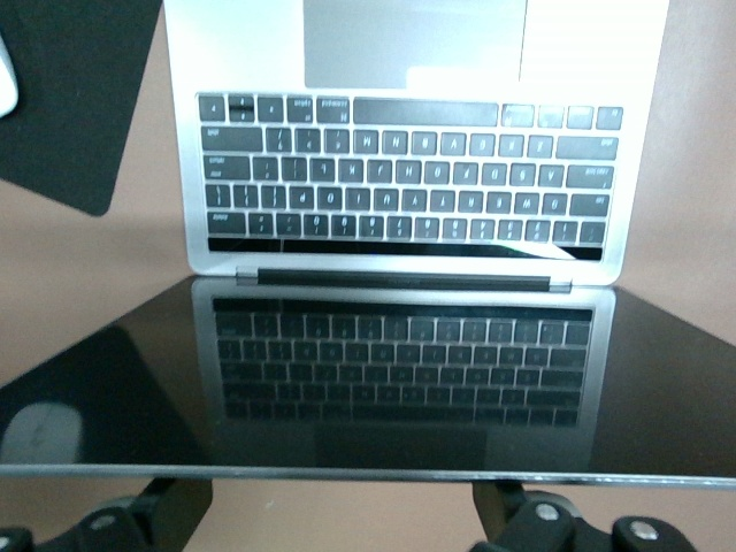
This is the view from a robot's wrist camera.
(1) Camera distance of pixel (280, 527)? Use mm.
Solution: approx. 380 millimetres
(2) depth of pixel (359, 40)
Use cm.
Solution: approx. 27 centimetres
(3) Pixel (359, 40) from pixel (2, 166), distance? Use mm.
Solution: approx. 255 millimetres
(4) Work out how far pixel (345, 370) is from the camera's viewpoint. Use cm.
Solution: approx. 19 centimetres
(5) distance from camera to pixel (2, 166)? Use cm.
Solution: approx. 30 centimetres
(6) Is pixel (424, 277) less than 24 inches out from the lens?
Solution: yes
